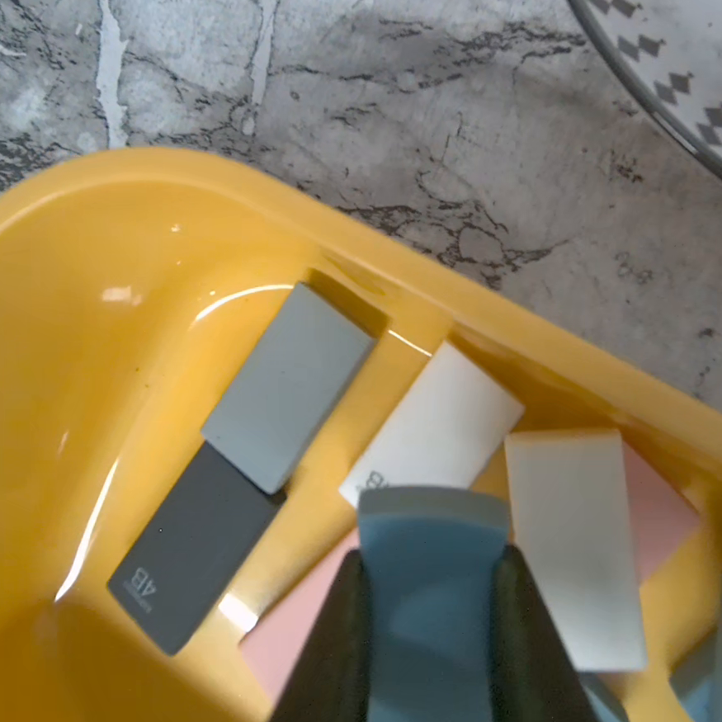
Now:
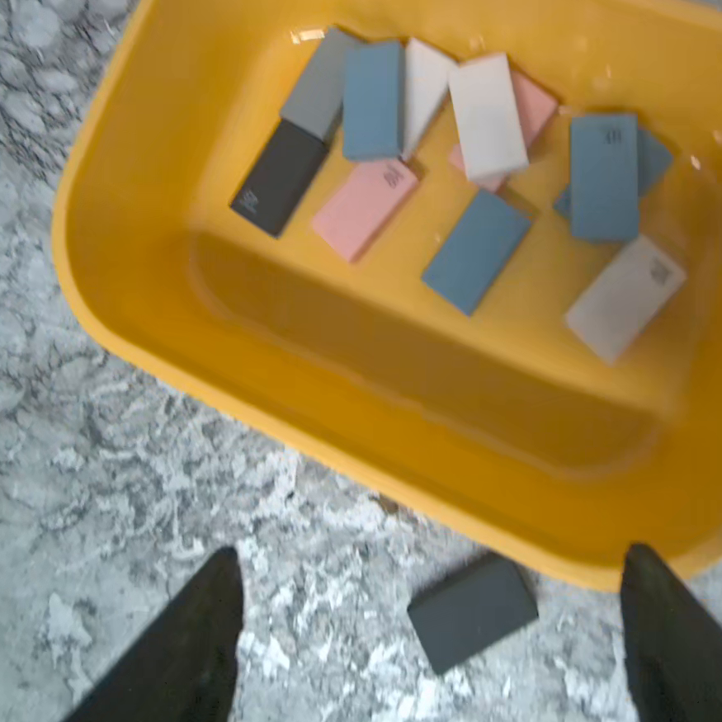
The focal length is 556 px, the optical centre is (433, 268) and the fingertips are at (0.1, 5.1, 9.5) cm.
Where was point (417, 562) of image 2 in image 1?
out of view
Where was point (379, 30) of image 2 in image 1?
[388, 304]
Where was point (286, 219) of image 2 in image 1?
[195, 626]
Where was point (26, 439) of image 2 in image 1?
out of view
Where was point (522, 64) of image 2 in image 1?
[647, 438]
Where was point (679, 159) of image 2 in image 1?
out of view
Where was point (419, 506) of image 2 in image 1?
out of view
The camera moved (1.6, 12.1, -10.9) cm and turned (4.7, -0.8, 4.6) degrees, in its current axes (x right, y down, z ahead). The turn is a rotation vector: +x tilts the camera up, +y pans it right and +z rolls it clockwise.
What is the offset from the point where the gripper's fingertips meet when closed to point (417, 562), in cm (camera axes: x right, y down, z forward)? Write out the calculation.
Match in image 1: out of view, so can't triangulate
Estimated depth ≈ 22.3 cm
Right of the camera ≈ -0.7 cm
Down from the camera ≈ 11.0 cm
Offset = (right, down, depth) − fingertips = (-0.7, 11.0, 22.3) − (0.1, 5.1, 9.5) = (-0.8, 5.9, 12.8) cm
Would the fingertips close on that exact spot? no
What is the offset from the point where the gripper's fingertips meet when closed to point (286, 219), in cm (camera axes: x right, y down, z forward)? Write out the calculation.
Match in image 1: (195, 626)
Lens distortion: small
Without the rotation = (195, 626) rotated by (-4.7, 0.8, -4.6) degrees = (223, 711)
Shift in y = 711 − 219 = 492 px
Pixels from centre = 711 − 268 = 443 px
Depth = (focal length × move down − pixels from centre × move ahead) / shift = (556 × 12.1 − 443 × (-10.9)) / 492 = (6727.6 − (-4828.7)) / 492 = 11556.3 / 492 = 23.5 cm
Right of the camera = (x − centre x) × depth / focal length = (286 − 433) × 23.5 / 556 = -6.2 cm
Down from the camera = (y − centre y) × depth / focal length = (219 − 268) × 23.5 / 556 = -2.1 cm
Offset = (right, down, depth) − fingertips = (-6.2, -2.1, 23.5) − (0.1, 5.1, 9.5) = (-6.3, -7.2, 14.0) cm
Would the fingertips close on that exact spot? no
